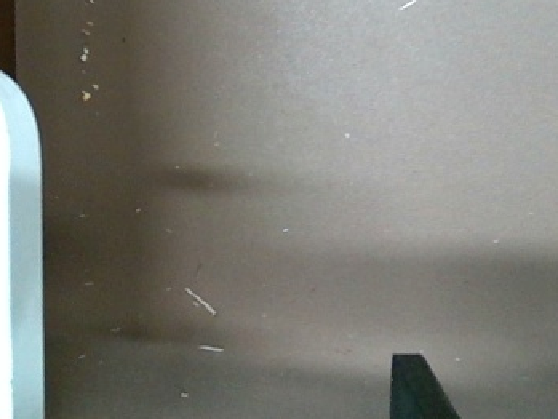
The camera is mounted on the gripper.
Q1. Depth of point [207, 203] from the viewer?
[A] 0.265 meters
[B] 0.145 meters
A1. [A] 0.265 meters

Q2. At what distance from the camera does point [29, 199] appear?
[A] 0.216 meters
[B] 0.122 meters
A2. [B] 0.122 meters

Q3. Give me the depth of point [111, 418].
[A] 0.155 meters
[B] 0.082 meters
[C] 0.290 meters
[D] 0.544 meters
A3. [C] 0.290 meters

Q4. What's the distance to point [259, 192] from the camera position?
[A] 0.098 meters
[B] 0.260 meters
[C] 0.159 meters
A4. [B] 0.260 meters

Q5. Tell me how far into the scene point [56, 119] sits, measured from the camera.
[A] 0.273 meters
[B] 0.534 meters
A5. [A] 0.273 meters

